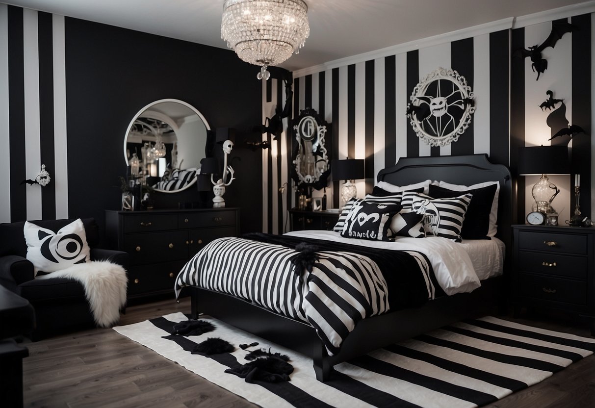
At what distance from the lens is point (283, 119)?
6.28m

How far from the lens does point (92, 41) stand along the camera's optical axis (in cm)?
459

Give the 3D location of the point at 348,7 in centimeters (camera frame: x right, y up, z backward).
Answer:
(44, 169, -407)

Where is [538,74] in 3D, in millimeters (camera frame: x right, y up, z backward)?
(2156, 1159, -4223)

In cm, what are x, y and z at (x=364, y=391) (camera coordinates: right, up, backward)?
(36, -100, -254)

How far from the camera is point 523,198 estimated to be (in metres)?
4.30

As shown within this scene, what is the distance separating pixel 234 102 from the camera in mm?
5719

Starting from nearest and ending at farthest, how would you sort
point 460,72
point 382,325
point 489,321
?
point 382,325 → point 489,321 → point 460,72

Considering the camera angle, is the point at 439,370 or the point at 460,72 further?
the point at 460,72

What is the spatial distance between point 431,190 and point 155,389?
119 inches

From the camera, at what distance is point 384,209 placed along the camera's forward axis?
3951 mm

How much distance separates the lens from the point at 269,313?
3117 mm

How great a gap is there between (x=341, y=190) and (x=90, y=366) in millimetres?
3453

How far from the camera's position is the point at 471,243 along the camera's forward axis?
3842mm

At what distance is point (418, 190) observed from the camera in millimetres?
4582

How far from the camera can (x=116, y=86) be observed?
4.75 metres

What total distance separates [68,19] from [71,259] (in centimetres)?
230

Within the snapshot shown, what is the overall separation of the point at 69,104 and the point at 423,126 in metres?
3.52

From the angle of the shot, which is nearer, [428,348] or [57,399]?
[57,399]

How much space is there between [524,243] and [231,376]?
2.64 m

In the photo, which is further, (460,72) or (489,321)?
(460,72)

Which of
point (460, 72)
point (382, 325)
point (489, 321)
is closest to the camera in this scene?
point (382, 325)

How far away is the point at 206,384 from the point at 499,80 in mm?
3688
